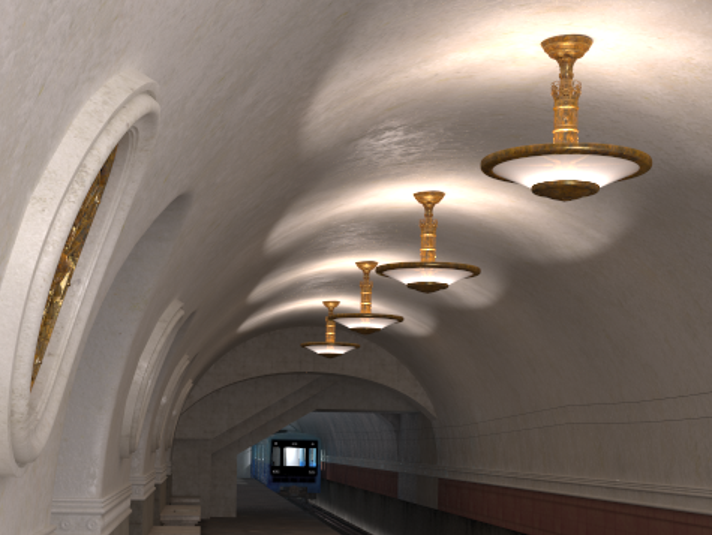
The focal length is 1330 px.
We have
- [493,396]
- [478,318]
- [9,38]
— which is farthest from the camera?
[493,396]

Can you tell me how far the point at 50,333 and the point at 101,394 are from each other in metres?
3.90

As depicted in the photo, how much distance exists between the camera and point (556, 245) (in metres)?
13.6

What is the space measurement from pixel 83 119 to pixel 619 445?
42.8 feet

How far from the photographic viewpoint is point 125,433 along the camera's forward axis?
30.6 feet

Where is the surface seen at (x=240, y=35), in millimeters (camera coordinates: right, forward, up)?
(-425, 4984, 851)

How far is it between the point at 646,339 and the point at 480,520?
10.5 m

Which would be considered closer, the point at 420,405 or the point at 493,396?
the point at 493,396

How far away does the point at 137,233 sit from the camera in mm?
5812

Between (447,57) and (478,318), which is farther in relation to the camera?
(478,318)

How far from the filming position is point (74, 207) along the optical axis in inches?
133

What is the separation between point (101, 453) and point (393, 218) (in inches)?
259

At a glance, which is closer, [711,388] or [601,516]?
[711,388]

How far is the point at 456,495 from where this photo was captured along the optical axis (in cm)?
2573

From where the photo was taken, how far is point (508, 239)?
46.7ft

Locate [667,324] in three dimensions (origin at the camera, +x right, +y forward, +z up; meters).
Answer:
(3.02, 12.91, -0.56)

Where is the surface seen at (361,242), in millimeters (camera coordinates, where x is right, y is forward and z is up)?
(70, 15731, 293)

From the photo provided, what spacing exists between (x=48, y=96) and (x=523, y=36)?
17.2 feet

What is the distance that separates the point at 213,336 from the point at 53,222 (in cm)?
1562

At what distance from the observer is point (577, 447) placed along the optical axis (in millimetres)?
17409

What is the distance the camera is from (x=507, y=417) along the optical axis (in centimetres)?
2103

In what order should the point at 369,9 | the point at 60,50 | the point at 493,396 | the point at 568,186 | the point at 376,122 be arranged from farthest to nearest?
the point at 493,396 > the point at 376,122 > the point at 568,186 > the point at 369,9 > the point at 60,50

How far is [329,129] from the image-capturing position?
8.73m
